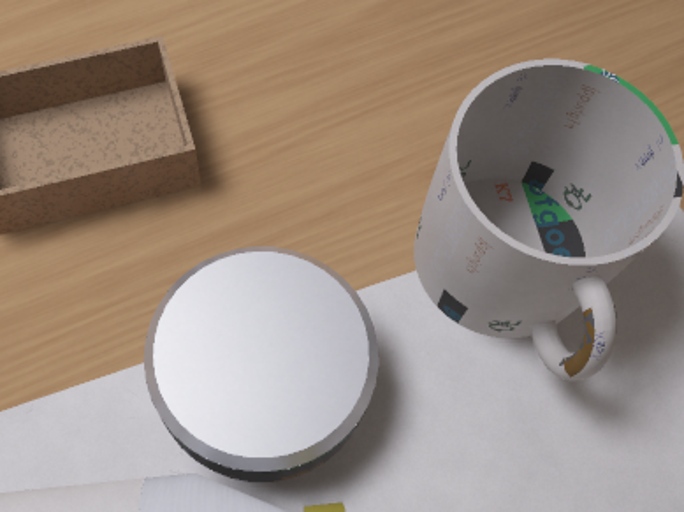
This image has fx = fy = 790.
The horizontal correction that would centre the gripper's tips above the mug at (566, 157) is 16.6 cm.
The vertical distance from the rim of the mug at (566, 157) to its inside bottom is 7.5 cm.
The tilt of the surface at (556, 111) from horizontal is 89 deg.
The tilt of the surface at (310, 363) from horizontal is 0 deg.
